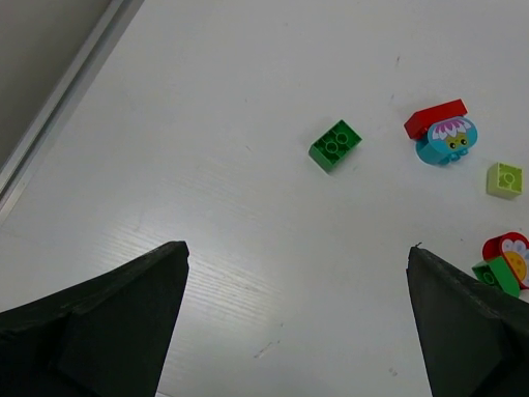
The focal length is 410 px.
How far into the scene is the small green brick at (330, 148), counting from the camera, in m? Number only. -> 0.426
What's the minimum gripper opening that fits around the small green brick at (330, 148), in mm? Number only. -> 32
